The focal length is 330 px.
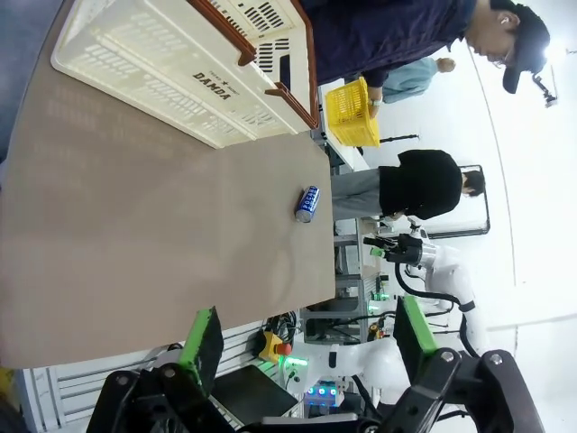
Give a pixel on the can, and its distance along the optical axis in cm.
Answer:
[308, 203], 99.2 cm

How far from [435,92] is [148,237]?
17.601 ft

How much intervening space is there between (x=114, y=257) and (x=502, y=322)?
493.7 centimetres

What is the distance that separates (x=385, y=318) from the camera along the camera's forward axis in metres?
3.055

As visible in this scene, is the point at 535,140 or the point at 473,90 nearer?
the point at 535,140

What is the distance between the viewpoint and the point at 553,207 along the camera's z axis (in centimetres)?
364.9

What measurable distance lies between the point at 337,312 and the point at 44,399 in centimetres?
264.4

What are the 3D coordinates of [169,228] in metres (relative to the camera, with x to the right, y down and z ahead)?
(-0.189, 0.010, 0.487)

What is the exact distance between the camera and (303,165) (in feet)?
3.526

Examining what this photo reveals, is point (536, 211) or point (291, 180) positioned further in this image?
point (536, 211)

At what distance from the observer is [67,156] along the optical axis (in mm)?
320

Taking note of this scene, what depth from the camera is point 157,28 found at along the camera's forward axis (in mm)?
265

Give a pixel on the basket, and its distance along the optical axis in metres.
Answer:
(163, 86), 0.377 metres

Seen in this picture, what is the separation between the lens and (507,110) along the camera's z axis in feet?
13.421

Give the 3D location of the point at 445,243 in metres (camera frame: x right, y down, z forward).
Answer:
(2.253, 0.301, 4.366)

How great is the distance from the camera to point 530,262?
3735 millimetres

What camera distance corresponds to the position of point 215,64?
343mm

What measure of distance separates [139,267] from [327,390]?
8.927ft

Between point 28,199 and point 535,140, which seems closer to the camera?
point 28,199
